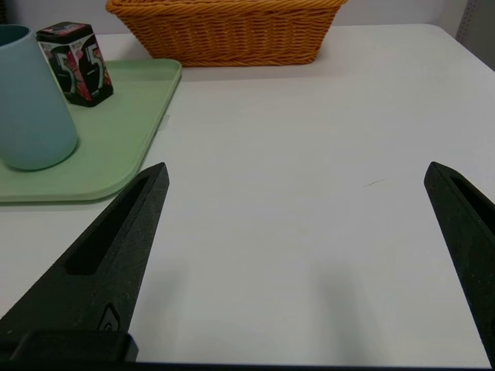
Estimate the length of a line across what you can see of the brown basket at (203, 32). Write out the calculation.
Physical size ≈ 24.2 cm
Edge pixels: (133, 32), (325, 32)
Size in the image = 325 - 133 = 192 px
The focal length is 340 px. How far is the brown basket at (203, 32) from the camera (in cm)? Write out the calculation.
Depth = focal length · physical size / size in the image = 340 · 24.2 / 192 = 42.9 cm
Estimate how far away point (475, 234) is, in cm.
8.7
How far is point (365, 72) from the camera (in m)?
0.43
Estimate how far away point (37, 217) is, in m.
0.26
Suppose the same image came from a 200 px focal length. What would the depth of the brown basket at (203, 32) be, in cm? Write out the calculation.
Depth = focal length · physical size / size in the image = 200 · 24.2 / 192 = 25.2 cm
